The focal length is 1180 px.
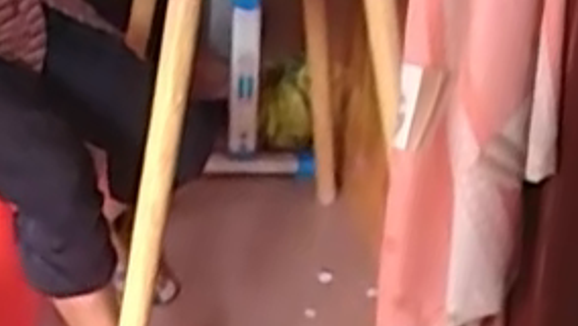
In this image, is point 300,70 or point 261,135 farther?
point 261,135

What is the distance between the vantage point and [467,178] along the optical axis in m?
1.226

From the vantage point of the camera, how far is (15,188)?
1482 millimetres

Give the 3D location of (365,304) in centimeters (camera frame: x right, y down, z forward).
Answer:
(12.8, 24.0, 203.3)

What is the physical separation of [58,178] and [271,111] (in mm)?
1078

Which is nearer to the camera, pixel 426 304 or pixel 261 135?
pixel 426 304

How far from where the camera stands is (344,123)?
245.5 cm

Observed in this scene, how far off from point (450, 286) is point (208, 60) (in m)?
1.477

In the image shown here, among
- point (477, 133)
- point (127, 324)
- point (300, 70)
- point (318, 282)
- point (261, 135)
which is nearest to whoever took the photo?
point (477, 133)

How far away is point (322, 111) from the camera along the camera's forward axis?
2.494 metres

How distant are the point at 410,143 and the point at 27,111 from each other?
50.8 cm

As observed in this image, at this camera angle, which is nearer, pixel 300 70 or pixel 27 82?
pixel 27 82

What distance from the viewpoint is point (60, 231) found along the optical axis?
1.467m

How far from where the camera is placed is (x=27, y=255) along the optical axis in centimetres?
152.3

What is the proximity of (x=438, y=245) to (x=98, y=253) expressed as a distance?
428 millimetres

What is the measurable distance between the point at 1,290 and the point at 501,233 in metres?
0.853

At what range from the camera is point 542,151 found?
1.222 metres

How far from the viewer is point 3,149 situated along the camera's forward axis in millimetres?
1475

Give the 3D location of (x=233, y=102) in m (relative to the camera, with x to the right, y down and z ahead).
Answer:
(-0.115, -0.124, 2.428)

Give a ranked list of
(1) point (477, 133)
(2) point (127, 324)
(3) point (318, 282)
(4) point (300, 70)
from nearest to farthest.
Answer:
(1) point (477, 133), (2) point (127, 324), (3) point (318, 282), (4) point (300, 70)

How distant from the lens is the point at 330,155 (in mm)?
2585

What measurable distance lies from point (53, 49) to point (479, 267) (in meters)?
0.734

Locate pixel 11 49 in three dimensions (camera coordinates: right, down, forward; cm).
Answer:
(-37.5, -15.3, 156.1)
